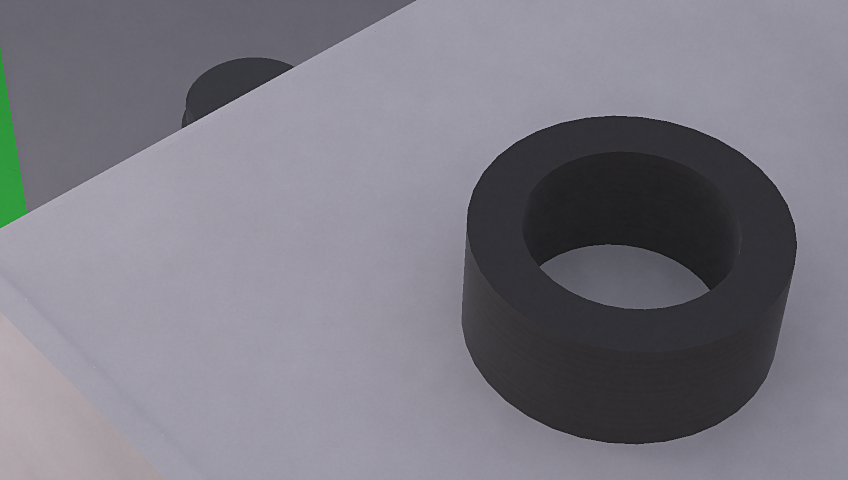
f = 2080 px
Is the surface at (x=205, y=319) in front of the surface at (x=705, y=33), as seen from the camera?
yes

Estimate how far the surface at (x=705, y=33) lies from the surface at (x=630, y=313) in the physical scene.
around 212 mm

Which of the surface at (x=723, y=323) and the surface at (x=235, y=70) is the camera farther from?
the surface at (x=235, y=70)

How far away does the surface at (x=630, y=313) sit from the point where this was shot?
around 691 mm

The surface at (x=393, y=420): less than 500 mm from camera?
no

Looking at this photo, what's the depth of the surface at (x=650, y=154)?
around 744 mm

